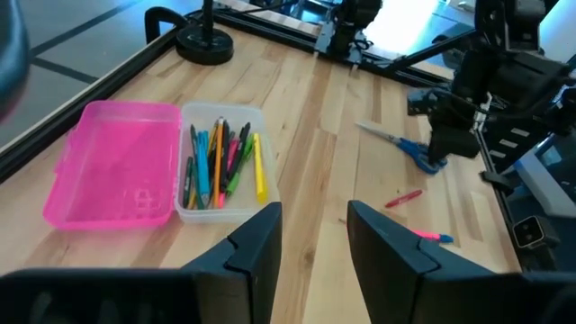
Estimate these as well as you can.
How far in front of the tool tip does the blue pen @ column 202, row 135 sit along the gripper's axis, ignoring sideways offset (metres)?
0.35 m
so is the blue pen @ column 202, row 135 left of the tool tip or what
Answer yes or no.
yes
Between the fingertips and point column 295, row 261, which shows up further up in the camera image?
the fingertips
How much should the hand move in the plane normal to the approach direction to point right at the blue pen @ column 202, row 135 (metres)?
left 0.15 m, then down 0.06 m
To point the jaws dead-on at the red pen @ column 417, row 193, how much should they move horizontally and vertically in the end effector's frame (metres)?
right 0.21 m, then down 0.16 m
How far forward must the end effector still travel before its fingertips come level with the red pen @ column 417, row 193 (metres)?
0.36 m
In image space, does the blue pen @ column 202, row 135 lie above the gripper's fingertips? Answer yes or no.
yes
